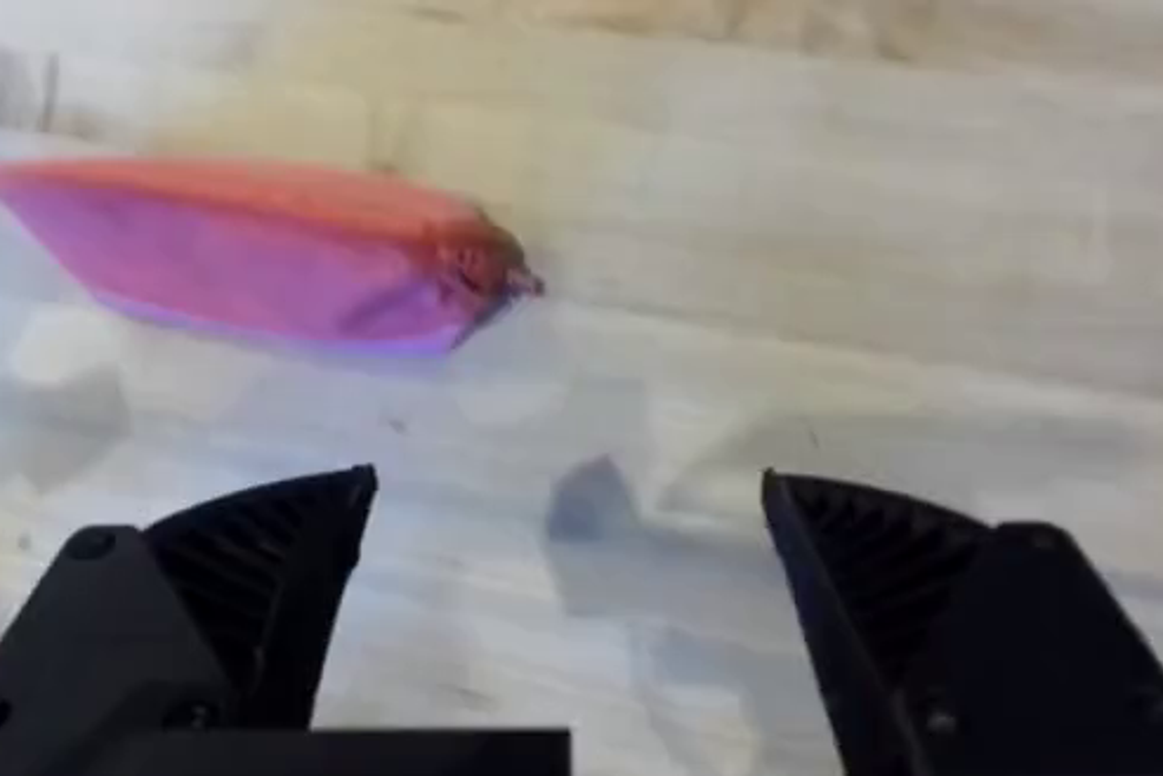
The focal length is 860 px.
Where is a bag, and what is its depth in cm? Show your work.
Position in the image: (246, 246)
Edges: (17, 221), (535, 280)
Size in the image = √((535 - 17)² + (280 - 221)²) = 521 px
Actual size ≈ 23.5 cm
Distance from the camera = focal length · actual size / size in the image = 860 · 23.5 / 521 = 38.8 cm
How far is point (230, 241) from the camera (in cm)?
37.5
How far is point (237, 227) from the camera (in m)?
0.366
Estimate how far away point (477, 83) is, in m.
0.433
